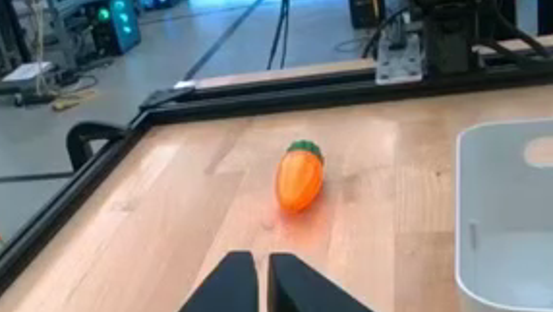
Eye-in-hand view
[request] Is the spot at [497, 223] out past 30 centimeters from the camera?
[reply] Yes
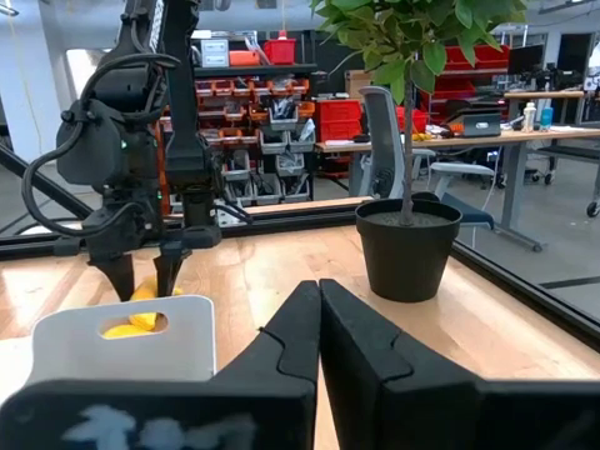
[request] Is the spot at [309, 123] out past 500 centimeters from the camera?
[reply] No
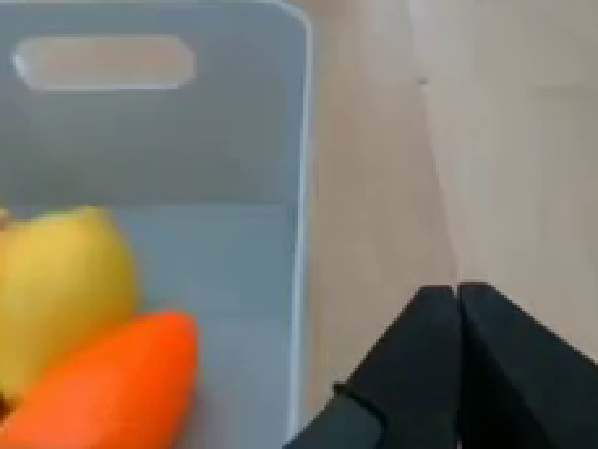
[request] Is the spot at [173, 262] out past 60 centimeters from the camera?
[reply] No
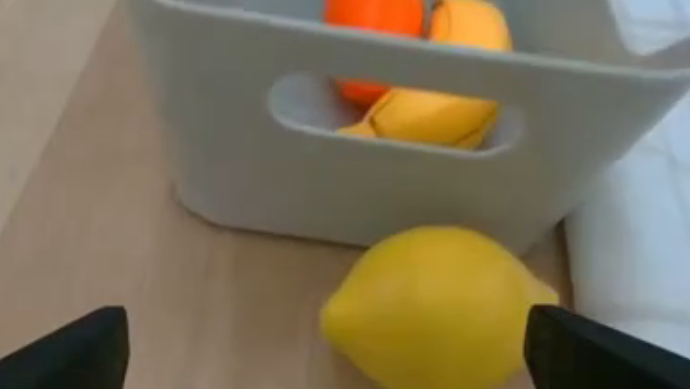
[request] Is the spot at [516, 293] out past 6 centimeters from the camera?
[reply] Yes
